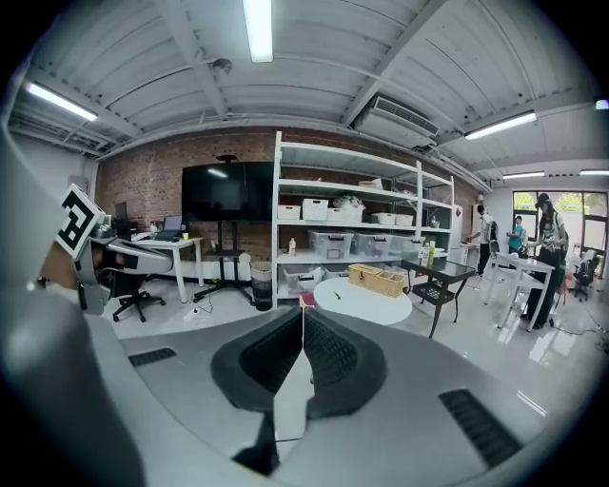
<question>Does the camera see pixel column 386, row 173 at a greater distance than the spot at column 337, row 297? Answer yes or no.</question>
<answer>Yes.</answer>
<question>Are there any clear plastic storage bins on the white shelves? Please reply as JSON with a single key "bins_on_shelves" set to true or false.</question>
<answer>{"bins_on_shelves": true}</answer>
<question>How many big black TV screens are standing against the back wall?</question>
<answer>There is one big black TV screen.</answer>
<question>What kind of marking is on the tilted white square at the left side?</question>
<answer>A bold black geometric marker pattern</answer>
